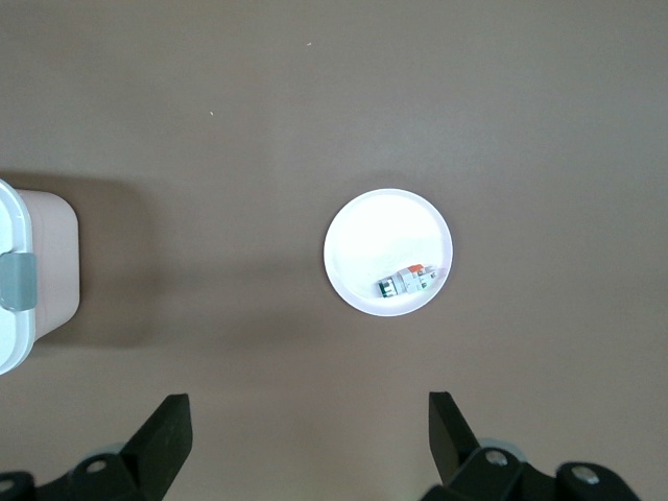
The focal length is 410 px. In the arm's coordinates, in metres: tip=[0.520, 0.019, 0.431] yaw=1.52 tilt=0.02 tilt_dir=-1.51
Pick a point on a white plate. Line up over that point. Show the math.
White plate: pixel (388, 230)
Where the gripper would land: (333, 258)
Error right in the image ≈ 0.081 m
Error up in the image ≈ 0.040 m
Image right, in the arm's axes = (cos(yaw), sin(yaw)) = (cos(1.52), sin(1.52)) = (0.051, 0.999)
Image up, in the arm's axes = (-sin(yaw), cos(yaw)) = (-0.999, 0.051)
Move = error right · image right + error up · image up = 0.081 · (0.051, 0.999) + 0.040 · (-0.999, 0.051) = (-0.036, 0.083) m
New position = tip + move = (0.520, 0.019) + (-0.036, 0.083) = (0.484, 0.102) m
Distance to move = √((-0.036)² + 0.083²) = 0.090 m
Lined up before the move (within 0.02 m)? 0.090 ≥ 0.02, so no
